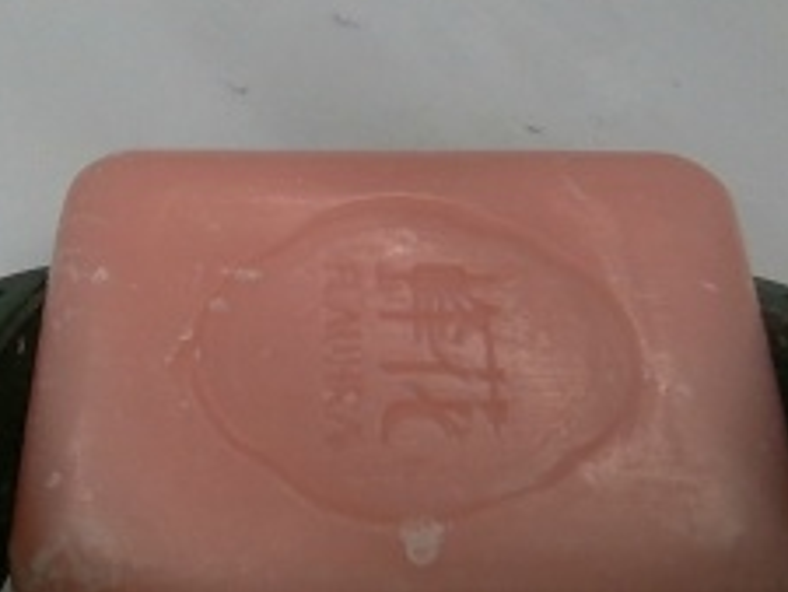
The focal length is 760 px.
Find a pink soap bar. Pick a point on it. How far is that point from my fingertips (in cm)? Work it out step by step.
Where the fingertips would meet: pixel (377, 341), depth ≈ 11.2 cm
Pink soap bar: pixel (404, 432), depth ≈ 7.2 cm
Forward = object depth - fingertip depth = 7.2 - 11.2 = -4.0 cm
Right of the fingertips ≈ -0.1 cm
Down from the fingertips ≈ 0.6 cm
Total distance = √(forward² + right² + down²) = √((-4.0)² + (-0.1)² + 0.6²) = 4.0 cm
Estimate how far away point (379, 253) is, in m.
0.079
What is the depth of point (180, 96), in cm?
12.4
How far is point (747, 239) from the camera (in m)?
0.113
